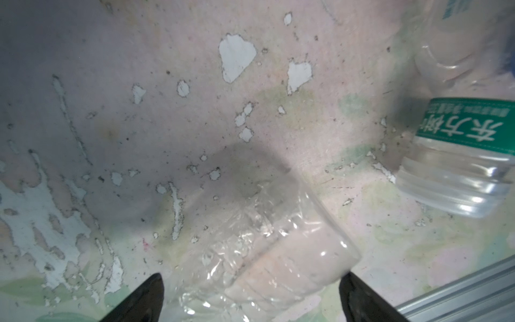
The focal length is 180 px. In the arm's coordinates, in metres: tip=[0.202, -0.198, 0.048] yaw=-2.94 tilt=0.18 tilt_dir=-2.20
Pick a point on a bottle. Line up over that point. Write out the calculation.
Bottle: pixel (455, 173)
Where the gripper would land: (245, 230)
Offset right in the image ≈ 0.096 m
Offset up in the image ≈ 0.051 m
Image right, in the arm's axes = (cos(yaw), sin(yaw)) = (cos(-2.94), sin(-2.94)) = (-0.980, -0.200)
Image up, in the arm's axes = (-sin(yaw), cos(yaw)) = (0.200, -0.980)
Move = offset right × image right + offset up × image up = 0.096 × (-0.980, -0.200) + 0.051 × (0.200, -0.980) = (-0.084, -0.069) m
Goal = tip + move = (0.202, -0.198) + (-0.084, -0.069) = (0.118, -0.267) m
Distance to move = √((-0.084)² + (-0.069)²) = 0.109 m
Lined up before the move (within 0.02 m)? 0.109 ≥ 0.02, so no
